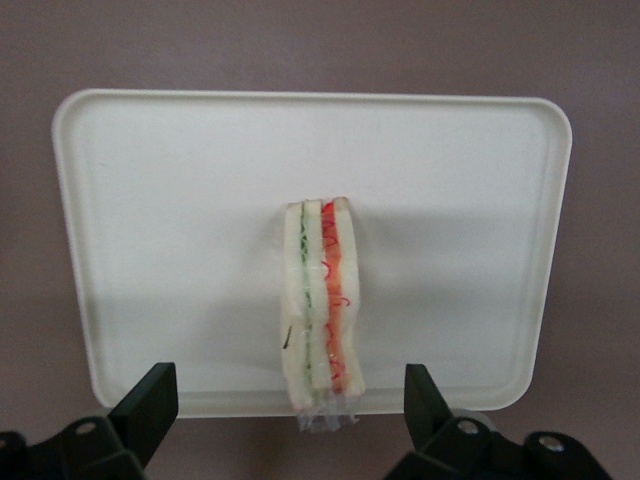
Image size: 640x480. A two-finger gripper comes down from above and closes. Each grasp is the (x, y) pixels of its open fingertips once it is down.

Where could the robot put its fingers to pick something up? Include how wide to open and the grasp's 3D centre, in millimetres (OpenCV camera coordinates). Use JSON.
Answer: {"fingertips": [[267, 302], [372, 300]], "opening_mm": 72, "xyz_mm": [-2, 39, 265]}

